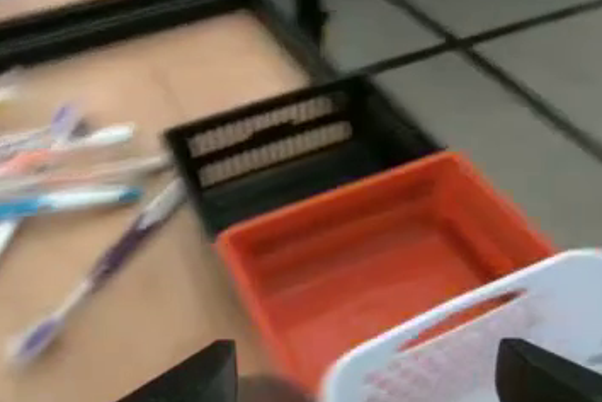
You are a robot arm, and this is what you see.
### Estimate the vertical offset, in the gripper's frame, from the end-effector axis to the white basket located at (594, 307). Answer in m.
down: 0.046 m

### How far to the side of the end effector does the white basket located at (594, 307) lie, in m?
right: 0.114 m

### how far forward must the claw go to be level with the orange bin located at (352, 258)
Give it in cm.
22.5 cm

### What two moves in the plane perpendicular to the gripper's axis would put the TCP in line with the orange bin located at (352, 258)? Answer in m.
right: 0.014 m, down: 0.059 m

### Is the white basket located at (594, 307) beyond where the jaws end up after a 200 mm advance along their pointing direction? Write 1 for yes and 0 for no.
0

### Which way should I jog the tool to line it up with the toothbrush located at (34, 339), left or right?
left

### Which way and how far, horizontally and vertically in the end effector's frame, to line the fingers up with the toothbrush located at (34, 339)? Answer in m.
left: 0.170 m, down: 0.093 m

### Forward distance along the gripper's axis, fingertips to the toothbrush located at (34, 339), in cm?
18.3 cm

